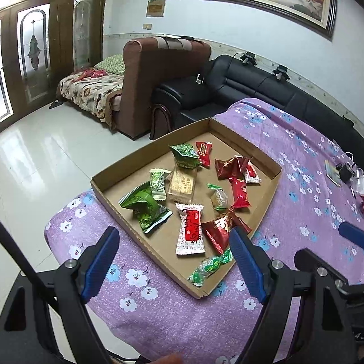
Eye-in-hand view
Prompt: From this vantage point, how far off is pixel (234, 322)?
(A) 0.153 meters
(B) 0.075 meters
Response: (A) 0.153 meters

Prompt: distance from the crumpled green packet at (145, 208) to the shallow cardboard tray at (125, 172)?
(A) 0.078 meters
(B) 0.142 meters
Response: (A) 0.078 meters

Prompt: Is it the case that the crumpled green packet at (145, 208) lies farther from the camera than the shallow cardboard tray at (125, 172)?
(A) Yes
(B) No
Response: (B) No

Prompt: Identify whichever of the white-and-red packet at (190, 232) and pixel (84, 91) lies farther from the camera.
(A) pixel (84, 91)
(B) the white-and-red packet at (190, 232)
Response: (A) pixel (84, 91)

